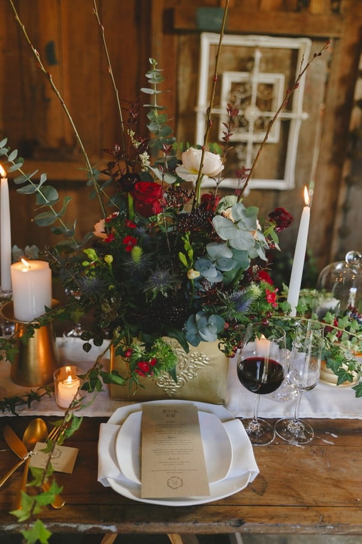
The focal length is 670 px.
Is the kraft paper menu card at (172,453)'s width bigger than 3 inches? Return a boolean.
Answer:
True
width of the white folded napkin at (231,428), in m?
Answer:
Edge to edge, the white folded napkin at (231,428) spans 0.262 metres.
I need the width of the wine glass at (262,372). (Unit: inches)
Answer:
Side to side, the width of the wine glass at (262,372) is about 3.3 inches.
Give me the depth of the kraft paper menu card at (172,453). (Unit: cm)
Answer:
The kraft paper menu card at (172,453) appears at a camera distance of 113.3 centimetres.
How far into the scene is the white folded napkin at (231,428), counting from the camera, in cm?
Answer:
The depth of the white folded napkin at (231,428) is 119.2 centimetres.
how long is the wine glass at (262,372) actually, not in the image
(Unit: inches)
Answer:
End to end, the wine glass at (262,372) spans about 8.6 inches.
